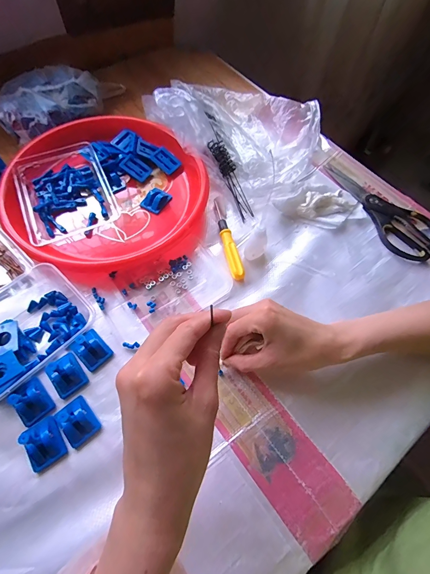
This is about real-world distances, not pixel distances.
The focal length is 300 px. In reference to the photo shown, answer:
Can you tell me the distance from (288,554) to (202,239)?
0.374 metres

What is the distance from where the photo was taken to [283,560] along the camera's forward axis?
11.09 inches

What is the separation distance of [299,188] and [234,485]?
418 mm

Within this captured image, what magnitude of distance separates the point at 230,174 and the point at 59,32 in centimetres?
45.0

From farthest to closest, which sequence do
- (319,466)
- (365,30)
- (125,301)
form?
(365,30) → (125,301) → (319,466)

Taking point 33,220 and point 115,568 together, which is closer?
point 115,568

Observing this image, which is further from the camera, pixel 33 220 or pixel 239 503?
pixel 33 220

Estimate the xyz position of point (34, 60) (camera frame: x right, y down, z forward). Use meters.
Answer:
(-0.340, -0.427, 0.561)

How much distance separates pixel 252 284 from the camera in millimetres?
421

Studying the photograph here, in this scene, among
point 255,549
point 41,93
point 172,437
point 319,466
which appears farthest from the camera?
point 41,93

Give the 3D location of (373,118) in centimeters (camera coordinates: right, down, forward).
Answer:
(75.4, -80.2, 141.5)

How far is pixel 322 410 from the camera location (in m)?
0.342

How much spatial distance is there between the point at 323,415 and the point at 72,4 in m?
0.797

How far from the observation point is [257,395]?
0.351 meters

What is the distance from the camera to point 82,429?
1.041 ft

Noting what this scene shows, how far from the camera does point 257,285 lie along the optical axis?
1.381ft

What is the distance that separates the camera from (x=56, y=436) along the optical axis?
314 mm

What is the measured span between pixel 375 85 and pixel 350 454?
1471 millimetres

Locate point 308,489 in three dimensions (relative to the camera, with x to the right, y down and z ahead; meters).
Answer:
(0.096, 0.207, 0.306)

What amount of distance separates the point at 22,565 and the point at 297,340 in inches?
13.01

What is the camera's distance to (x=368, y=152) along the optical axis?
1581 mm

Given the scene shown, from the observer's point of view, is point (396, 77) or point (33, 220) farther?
point (396, 77)

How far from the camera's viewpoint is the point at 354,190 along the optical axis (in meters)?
0.502
